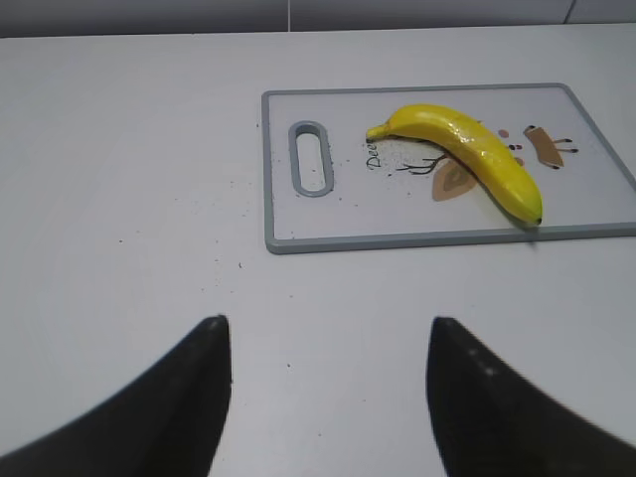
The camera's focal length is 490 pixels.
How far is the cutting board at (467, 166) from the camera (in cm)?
49.3
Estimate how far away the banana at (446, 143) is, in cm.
47.2
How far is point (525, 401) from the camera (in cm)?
8.6
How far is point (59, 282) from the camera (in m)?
0.388
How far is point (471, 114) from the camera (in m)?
0.543
